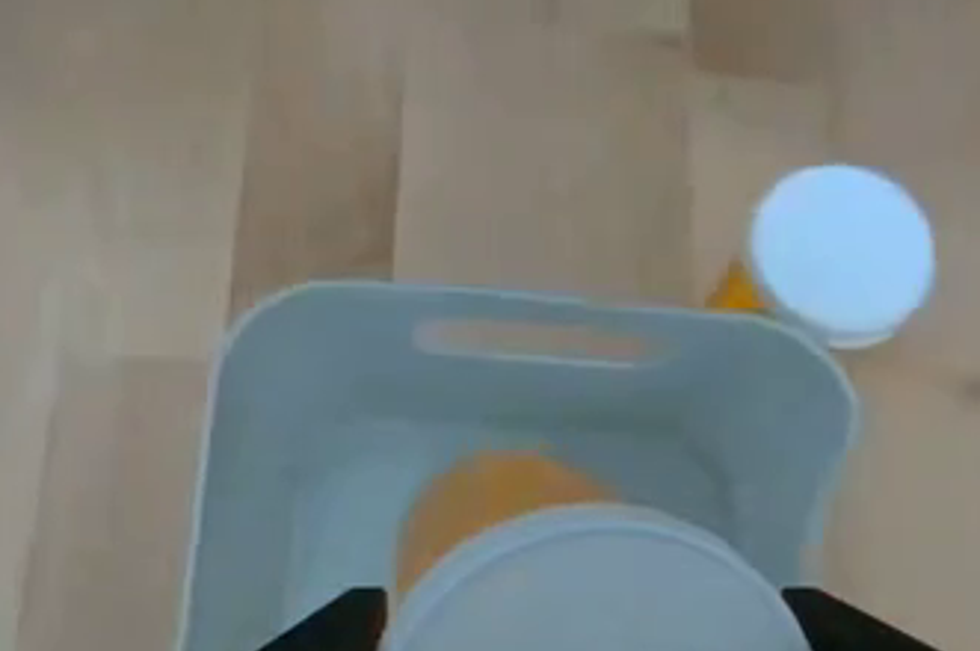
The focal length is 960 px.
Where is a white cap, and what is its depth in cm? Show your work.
Position in the image: (842, 264)
Opposite edges: (761, 202), (923, 301)
Apparent size = sqrt((923 - 761)^2 + (301 - 202)^2) = 190 px
True size ≈ 4.7 cm
Depth = focal length * true size / apparent size = 960 * 4.7 / 190 = 23.7 cm
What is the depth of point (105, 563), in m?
0.272
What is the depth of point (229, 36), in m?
0.311
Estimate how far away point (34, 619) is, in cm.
26.7
